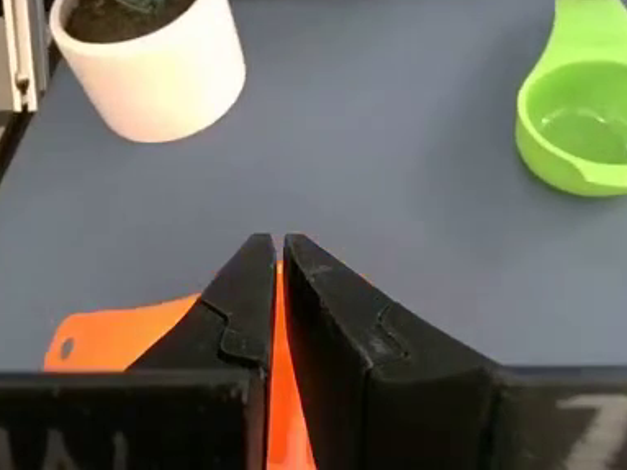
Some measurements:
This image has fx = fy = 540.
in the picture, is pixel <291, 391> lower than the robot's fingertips yes
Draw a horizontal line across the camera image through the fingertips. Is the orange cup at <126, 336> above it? no
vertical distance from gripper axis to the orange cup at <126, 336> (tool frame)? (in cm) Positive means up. -8.8
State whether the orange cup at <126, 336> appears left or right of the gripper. left
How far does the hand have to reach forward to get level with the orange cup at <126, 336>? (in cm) 9.1
